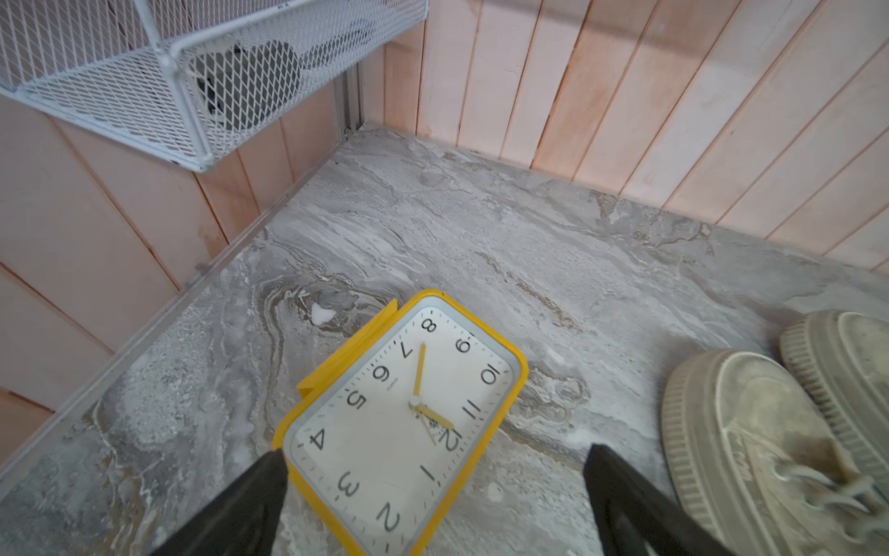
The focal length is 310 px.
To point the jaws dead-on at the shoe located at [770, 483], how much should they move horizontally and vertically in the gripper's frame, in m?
right 0.192 m, then down 0.087 m
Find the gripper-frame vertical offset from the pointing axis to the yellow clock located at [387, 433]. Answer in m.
down 0.069 m
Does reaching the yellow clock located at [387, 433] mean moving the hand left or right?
left
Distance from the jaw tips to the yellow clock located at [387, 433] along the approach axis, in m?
0.065 m
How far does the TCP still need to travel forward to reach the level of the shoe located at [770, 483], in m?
0.048 m
